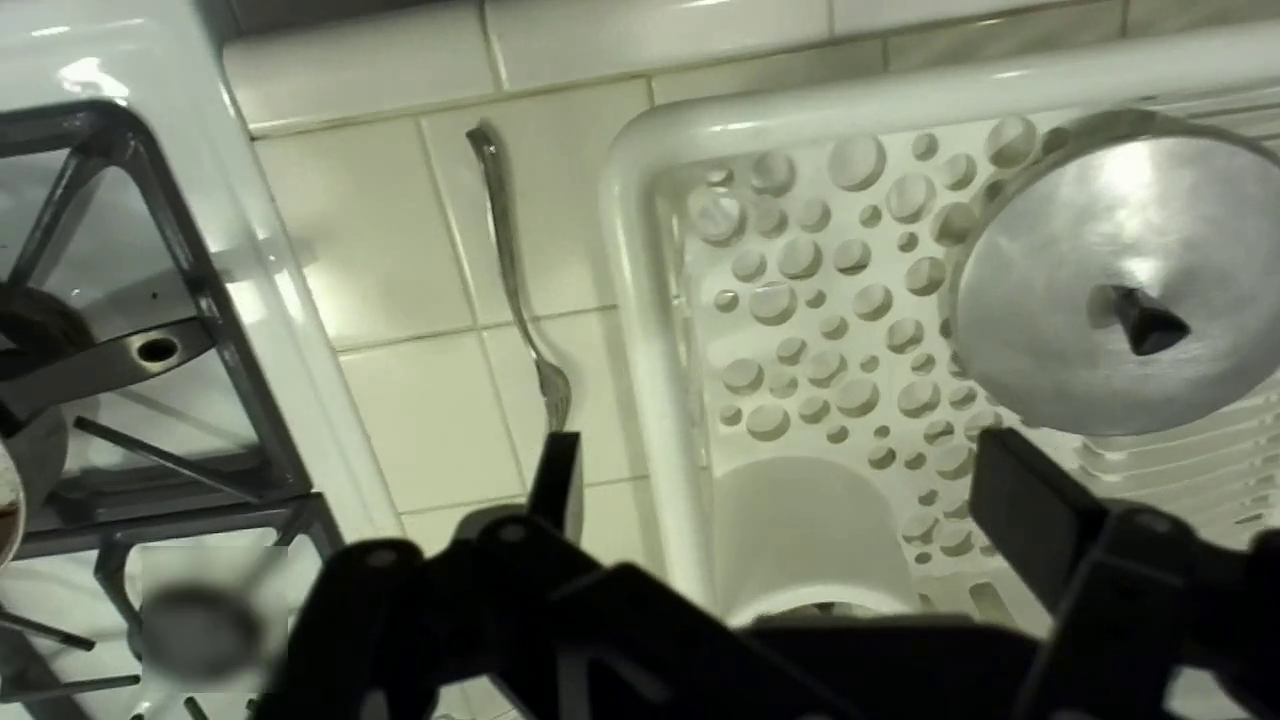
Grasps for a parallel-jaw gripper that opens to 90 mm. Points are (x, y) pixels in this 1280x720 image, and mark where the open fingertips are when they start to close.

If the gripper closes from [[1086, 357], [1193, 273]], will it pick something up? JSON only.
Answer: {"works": true}

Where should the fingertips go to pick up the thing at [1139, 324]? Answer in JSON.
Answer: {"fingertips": [[1081, 345], [1197, 284]]}

